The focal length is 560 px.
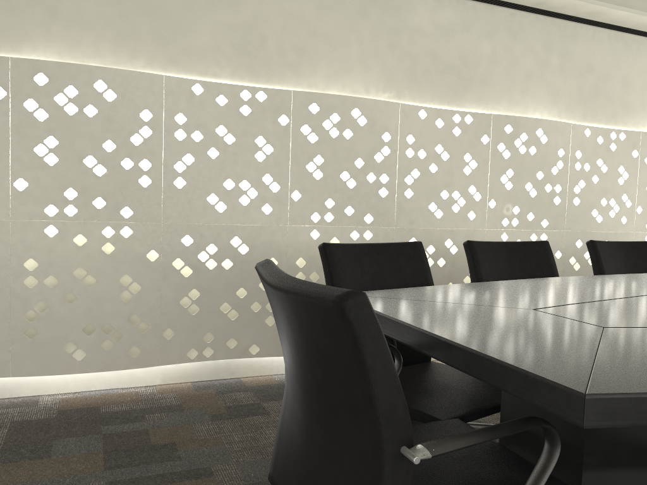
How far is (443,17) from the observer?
3052 millimetres

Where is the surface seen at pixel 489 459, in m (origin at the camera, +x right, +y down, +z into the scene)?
(0.32, 0.41, 1.07)

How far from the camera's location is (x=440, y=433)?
1190 mm

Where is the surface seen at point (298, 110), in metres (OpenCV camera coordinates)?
(-0.12, -0.64, 2.71)

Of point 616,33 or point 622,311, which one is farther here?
point 616,33

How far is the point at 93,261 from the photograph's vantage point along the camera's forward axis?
2.42 m

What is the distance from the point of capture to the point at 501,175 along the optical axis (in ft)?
10.5

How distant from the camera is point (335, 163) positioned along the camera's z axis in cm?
281

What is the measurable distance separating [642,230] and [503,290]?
276 centimetres

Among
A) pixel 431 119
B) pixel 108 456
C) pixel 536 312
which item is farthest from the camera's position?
pixel 431 119

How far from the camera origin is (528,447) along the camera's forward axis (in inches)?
44.7

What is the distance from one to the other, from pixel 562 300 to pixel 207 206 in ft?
5.51

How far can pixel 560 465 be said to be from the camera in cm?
106

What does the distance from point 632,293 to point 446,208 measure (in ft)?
5.25

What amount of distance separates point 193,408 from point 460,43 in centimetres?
235

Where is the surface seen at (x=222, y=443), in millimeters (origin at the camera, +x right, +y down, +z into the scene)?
(-363, 718, 2007)

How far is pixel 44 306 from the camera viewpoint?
2404 mm

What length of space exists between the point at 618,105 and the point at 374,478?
3.59 metres

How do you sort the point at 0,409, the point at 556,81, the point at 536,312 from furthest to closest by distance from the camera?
the point at 556,81 → the point at 0,409 → the point at 536,312

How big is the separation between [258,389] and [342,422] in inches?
73.1

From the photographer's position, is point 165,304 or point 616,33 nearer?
point 165,304

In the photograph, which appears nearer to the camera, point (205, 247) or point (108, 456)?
point (108, 456)

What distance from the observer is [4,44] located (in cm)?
227
